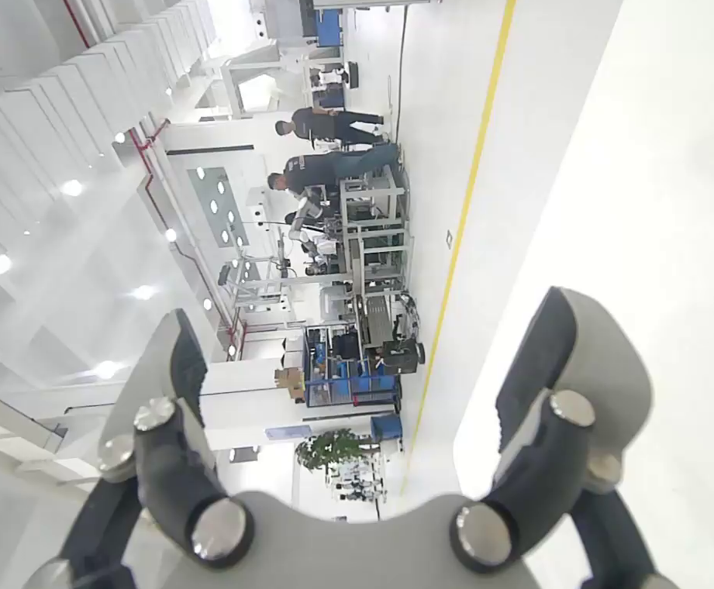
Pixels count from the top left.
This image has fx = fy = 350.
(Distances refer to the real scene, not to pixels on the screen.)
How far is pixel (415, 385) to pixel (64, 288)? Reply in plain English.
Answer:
The distance is about 4.14 meters.
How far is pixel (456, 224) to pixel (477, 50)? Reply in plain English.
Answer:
The distance is about 1.06 meters.
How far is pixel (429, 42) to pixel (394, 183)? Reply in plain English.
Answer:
The distance is about 1.69 meters.
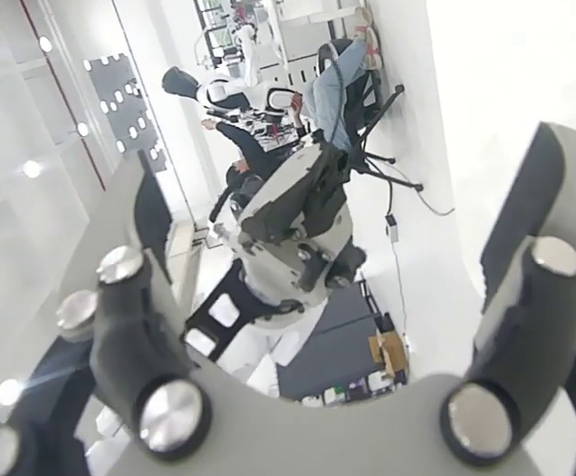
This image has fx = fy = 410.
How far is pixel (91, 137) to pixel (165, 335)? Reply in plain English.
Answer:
The distance is about 7.43 meters.
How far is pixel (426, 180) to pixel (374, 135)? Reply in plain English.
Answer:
The distance is about 0.95 meters.
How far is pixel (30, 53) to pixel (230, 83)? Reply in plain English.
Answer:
The distance is about 4.87 meters.
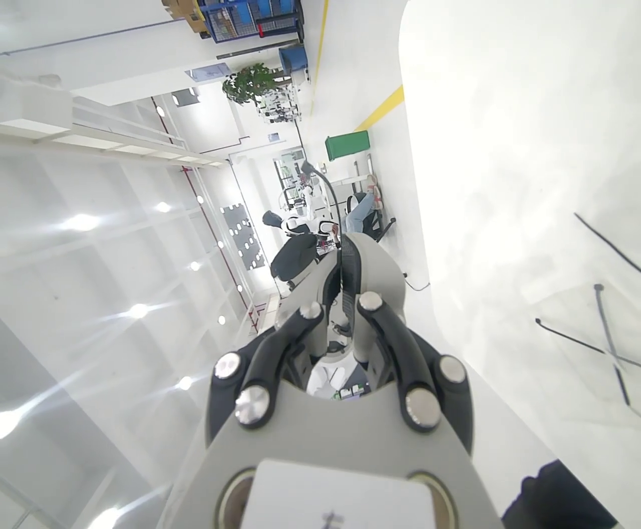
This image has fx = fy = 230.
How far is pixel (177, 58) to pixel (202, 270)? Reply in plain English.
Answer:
The distance is about 4.26 meters.
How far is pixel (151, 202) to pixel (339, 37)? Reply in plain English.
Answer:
The distance is about 4.95 meters.
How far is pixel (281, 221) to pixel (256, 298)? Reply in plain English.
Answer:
The distance is about 4.86 meters.
